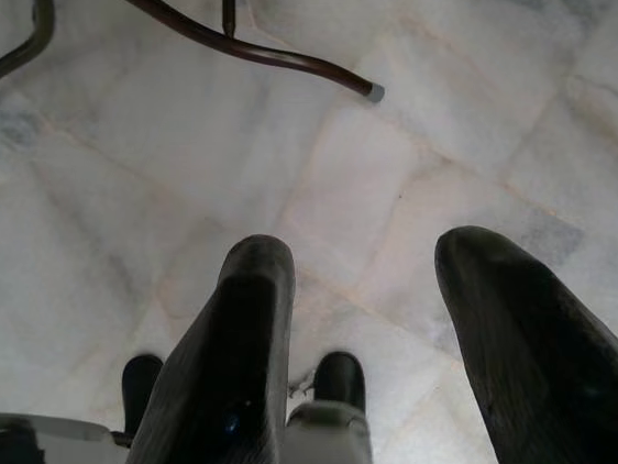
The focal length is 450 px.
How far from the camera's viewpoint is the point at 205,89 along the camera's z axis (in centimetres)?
69.1

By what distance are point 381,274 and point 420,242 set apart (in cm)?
7.4

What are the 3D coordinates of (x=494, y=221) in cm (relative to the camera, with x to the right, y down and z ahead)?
(26.9, -1.5, 64.5)

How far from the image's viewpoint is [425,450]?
61.6 centimetres

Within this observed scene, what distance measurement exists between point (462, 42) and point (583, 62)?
18.1 centimetres

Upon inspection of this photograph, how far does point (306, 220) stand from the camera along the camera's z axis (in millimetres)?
660

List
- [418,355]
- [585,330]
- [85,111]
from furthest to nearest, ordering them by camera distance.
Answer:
[85,111] → [418,355] → [585,330]

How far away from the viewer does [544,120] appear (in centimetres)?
65.6

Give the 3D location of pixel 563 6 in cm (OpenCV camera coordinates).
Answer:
(38.7, -34.4, 67.1)

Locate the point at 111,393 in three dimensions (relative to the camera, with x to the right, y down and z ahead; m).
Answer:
(-0.288, 0.234, 0.650)

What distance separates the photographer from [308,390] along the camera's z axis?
63.6cm

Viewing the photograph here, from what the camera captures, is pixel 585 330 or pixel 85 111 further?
pixel 85 111

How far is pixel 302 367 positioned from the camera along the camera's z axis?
63.8 centimetres

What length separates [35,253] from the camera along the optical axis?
0.69 metres

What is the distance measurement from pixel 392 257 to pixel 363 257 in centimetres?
4.1

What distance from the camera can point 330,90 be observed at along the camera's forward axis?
2.220ft

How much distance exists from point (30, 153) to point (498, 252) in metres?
0.79

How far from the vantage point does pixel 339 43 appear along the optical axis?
684 mm

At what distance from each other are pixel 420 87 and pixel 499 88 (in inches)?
4.64

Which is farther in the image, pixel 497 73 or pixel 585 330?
pixel 497 73

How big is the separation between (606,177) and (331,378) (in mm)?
489

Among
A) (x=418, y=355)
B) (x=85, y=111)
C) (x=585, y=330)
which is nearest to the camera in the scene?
(x=585, y=330)
